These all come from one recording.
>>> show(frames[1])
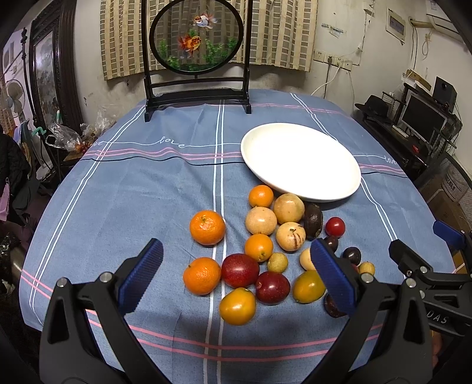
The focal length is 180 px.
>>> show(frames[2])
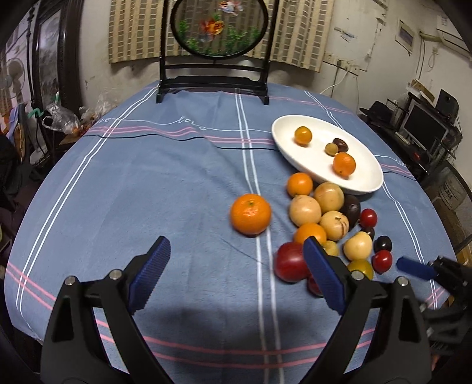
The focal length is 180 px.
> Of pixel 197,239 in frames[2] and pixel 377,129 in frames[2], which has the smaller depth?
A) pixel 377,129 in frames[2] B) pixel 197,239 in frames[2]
B) pixel 197,239 in frames[2]
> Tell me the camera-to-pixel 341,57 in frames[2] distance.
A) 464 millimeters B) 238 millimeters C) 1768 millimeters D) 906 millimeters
D) 906 millimeters
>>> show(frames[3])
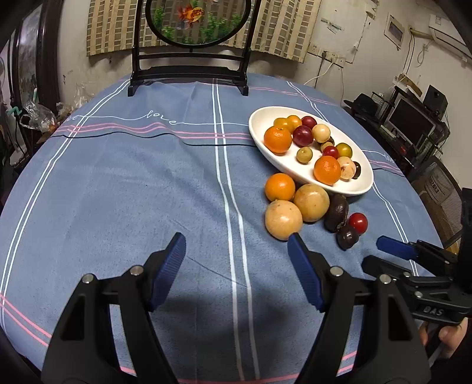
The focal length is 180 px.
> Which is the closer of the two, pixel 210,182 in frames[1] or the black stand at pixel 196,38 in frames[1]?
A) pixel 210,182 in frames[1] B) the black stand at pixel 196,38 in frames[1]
A) pixel 210,182 in frames[1]
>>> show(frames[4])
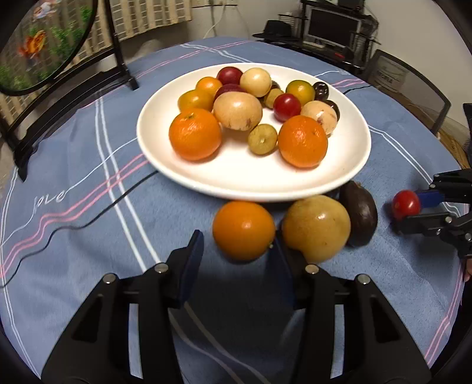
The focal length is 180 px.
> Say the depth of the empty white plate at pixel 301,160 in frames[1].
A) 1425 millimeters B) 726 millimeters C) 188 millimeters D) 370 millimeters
D) 370 millimeters
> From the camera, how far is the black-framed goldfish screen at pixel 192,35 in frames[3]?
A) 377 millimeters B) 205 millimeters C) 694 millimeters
A) 377 millimeters
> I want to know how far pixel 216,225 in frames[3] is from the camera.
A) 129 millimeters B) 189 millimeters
B) 189 millimeters
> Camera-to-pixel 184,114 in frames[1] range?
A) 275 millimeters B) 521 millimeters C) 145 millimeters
B) 521 millimeters
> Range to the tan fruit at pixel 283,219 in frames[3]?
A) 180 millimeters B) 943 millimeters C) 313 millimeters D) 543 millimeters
A) 180 millimeters
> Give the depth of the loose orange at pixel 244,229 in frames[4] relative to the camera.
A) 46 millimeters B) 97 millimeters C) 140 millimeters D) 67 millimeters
B) 97 millimeters
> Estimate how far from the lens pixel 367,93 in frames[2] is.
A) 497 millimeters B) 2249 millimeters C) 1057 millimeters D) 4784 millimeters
C) 1057 millimeters
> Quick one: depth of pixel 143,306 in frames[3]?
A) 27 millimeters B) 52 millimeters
B) 52 millimeters
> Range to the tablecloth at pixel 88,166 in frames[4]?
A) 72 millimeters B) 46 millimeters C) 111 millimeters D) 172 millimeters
D) 172 millimeters
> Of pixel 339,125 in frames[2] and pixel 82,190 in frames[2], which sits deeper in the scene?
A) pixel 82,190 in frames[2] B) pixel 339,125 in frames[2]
B) pixel 339,125 in frames[2]
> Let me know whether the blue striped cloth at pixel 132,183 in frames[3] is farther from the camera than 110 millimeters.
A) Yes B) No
A) Yes
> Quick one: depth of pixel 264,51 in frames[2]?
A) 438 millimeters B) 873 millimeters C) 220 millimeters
B) 873 millimeters
